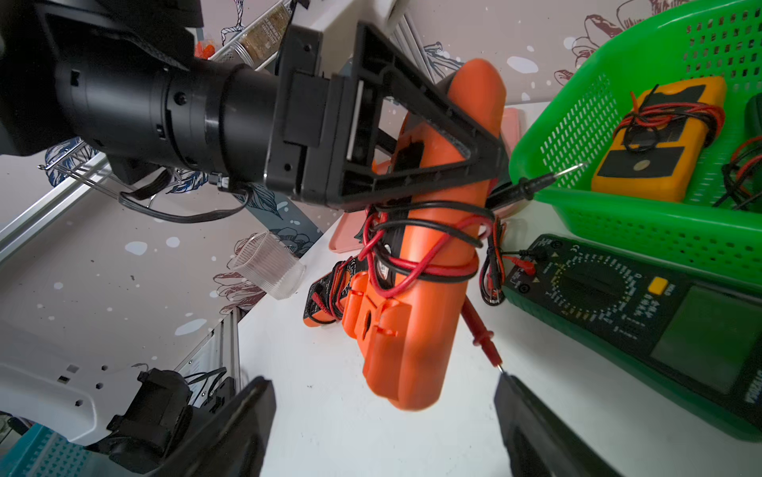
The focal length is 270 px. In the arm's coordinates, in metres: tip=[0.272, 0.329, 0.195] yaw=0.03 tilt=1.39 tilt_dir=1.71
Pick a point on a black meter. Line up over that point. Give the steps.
Black meter: pixel (676, 326)
Where the gripper would land: below the picture
Offset right in the picture ≈ 0.143 m
Offset up in the picture ≈ 0.067 m
Picture right, in the arm's axes = (cos(yaw), sin(yaw)) = (cos(0.03), sin(0.03)) = (1.000, 0.030)
Picture up, in the arm's axes = (-sin(yaw), cos(yaw)) = (-0.030, 1.000)
Move = offset right × picture right + offset up × picture up = 0.143 × (1.000, 0.030) + 0.067 × (-0.030, 1.000) = (0.141, 0.071) m
New position = tip + move = (0.272, 0.329) + (0.141, 0.071) = (0.413, 0.400) m
Distance to move = √(0.141² + 0.071²) = 0.158 m
Lined up before moving (within 0.02 m)? 0.158 ≥ 0.02, so no
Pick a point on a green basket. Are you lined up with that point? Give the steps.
Green basket: pixel (689, 40)
Where the gripper would land: below the picture
Offset right in the picture ≈ 0.309 m
Offset up in the picture ≈ 0.296 m
Picture right, in the arm's axes = (cos(yaw), sin(yaw)) = (cos(0.03), sin(0.03)) = (1.000, 0.030)
Picture up, in the arm's axes = (-sin(yaw), cos(yaw)) = (-0.030, 1.000)
Move = offset right × picture right + offset up × picture up = 0.309 × (1.000, 0.030) + 0.296 × (-0.030, 1.000) = (0.300, 0.305) m
New position = tip + move = (0.272, 0.329) + (0.300, 0.305) = (0.572, 0.634) m
Distance to move = √(0.300² + 0.305²) = 0.428 m
Lined up (within 0.02 m)? 0.428 ≥ 0.02, so no
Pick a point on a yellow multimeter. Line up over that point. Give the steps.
Yellow multimeter: pixel (649, 174)
Where the gripper would land: below the picture
Offset right in the picture ≈ 0.204 m
Offset up in the picture ≈ 0.185 m
Picture right, in the arm's axes = (cos(yaw), sin(yaw)) = (cos(0.03), sin(0.03)) = (1.000, 0.030)
Picture up, in the arm's axes = (-sin(yaw), cos(yaw)) = (-0.030, 1.000)
Move = offset right × picture right + offset up × picture up = 0.204 × (1.000, 0.030) + 0.185 × (-0.030, 1.000) = (0.198, 0.191) m
New position = tip + move = (0.272, 0.329) + (0.198, 0.191) = (0.470, 0.520) m
Distance to move = √(0.198² + 0.191²) = 0.275 m
Lined up before moving (within 0.02 m)? 0.275 ≥ 0.02, so no
